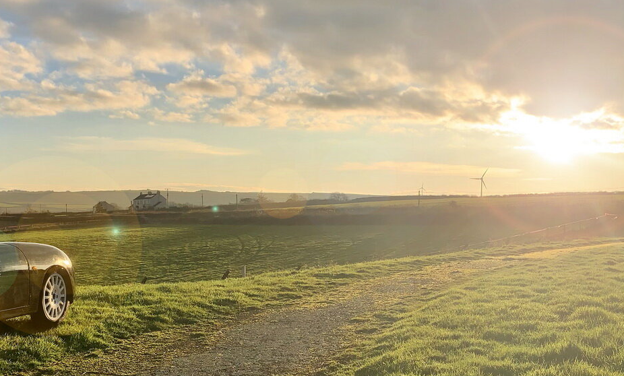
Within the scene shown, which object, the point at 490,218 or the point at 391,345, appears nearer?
the point at 391,345

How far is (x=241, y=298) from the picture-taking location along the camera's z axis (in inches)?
591

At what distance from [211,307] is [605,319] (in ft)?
24.2

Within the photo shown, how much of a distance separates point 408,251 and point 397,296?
1972 cm

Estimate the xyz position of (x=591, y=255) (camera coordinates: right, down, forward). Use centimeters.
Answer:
(1050, 265, 2618)

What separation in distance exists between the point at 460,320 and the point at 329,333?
232 centimetres

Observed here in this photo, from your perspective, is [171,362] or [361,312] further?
[361,312]

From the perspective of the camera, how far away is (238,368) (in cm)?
883

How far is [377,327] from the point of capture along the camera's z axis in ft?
39.7

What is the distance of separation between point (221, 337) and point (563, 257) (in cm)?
1848

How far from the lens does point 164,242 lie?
129 ft

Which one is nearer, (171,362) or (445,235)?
(171,362)

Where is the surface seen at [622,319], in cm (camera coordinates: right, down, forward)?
(505, 221, 1136)

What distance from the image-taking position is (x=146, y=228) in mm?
50938

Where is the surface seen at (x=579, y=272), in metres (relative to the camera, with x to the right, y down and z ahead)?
(7.44, 2.46, 19.33)

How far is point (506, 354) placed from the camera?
9.06m

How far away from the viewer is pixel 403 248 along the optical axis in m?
37.5

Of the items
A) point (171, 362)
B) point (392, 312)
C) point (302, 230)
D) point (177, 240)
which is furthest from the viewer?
point (302, 230)

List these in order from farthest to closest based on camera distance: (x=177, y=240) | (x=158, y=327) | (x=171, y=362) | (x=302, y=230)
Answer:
(x=302, y=230)
(x=177, y=240)
(x=158, y=327)
(x=171, y=362)

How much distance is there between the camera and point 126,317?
442 inches

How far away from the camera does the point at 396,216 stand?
5860cm

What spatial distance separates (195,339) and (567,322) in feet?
20.4

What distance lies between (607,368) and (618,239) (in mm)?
36000
